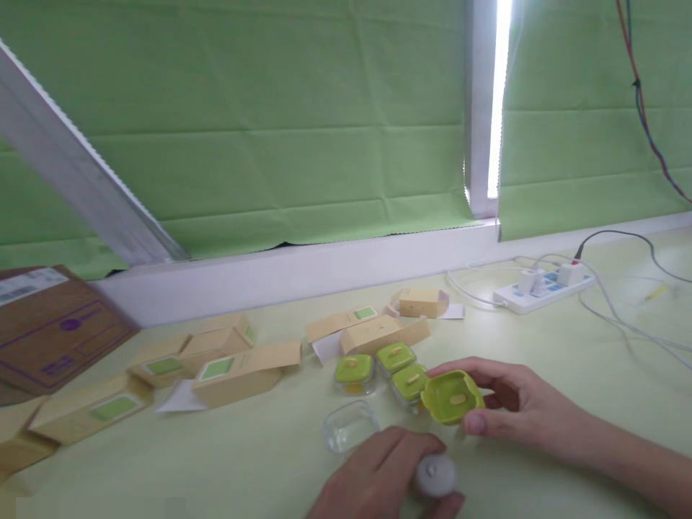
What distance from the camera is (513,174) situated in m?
0.447

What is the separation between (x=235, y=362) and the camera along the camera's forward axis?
1.175 feet

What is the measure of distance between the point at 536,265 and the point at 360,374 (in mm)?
360

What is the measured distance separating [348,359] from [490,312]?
0.871 ft

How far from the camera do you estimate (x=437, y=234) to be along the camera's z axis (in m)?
0.546

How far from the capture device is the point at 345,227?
1.985 feet

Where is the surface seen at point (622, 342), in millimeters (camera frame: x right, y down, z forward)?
(387, 157, 239)

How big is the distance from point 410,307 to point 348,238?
0.943 ft

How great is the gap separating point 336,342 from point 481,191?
1.881 feet

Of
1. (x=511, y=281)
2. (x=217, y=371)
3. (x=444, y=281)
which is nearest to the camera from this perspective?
(x=217, y=371)

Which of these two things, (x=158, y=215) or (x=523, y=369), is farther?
(x=158, y=215)

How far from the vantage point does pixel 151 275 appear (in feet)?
2.147

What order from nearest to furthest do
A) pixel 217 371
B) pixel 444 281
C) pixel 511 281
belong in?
pixel 217 371 < pixel 511 281 < pixel 444 281

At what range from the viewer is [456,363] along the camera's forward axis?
0.657ft

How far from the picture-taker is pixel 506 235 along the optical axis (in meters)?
0.521

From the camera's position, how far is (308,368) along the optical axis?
1.203ft

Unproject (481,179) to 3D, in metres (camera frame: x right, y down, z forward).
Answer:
(0.341, -0.273, 0.535)

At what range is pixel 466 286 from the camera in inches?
18.10

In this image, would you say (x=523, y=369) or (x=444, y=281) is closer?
(x=523, y=369)

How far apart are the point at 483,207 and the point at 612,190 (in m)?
0.346

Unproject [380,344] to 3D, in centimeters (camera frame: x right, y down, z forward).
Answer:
(4.8, 15.8, 32.6)

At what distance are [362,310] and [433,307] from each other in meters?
0.123
